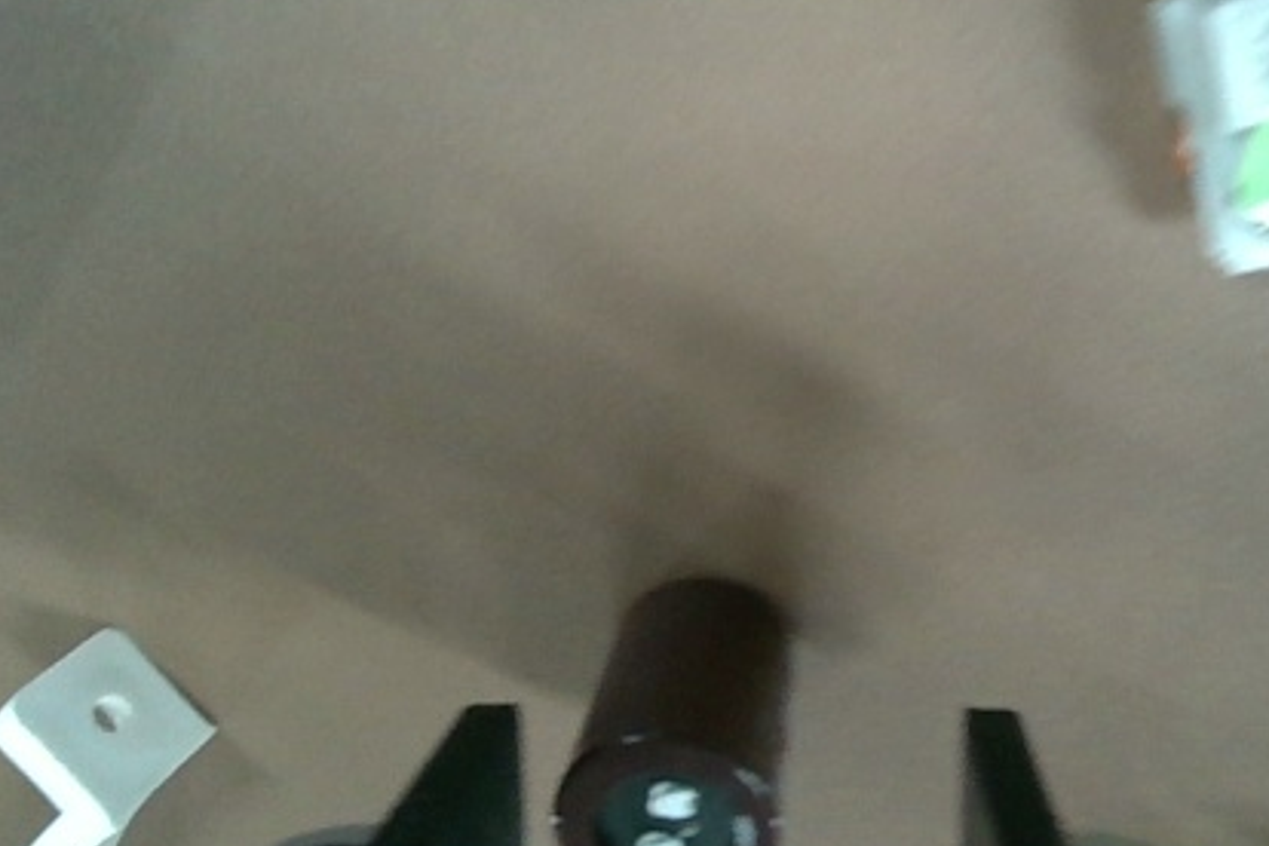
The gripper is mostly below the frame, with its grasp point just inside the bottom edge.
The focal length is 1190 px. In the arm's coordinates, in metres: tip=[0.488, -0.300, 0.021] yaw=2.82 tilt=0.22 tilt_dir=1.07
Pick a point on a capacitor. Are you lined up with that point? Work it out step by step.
Capacitor: pixel (682, 752)
Going straight down, the gripper lands at: (738, 808)
Gap right in the picture ≈ -0.006 m
Gap up in the picture ≈ 0.015 m
Picture right, in the arm's axes = (cos(yaw), sin(yaw)) = (cos(2.82), sin(2.82)) = (-0.949, 0.316)
Picture up, in the arm's axes = (-sin(yaw), cos(yaw)) = (-0.316, -0.949)
Move = gap right × picture right + gap up × picture up = -0.006 × (-0.949, 0.316) + 0.015 × (-0.316, -0.949) = (0.001, -0.016) m
New position = tip + move = (0.488, -0.300) + (0.001, -0.016) = (0.489, -0.316) m
Distance to move = √(0.001² + (-0.016)²) = 0.016 m
Lined up (within 0.02 m)? 0.016 < 0.02, so yes
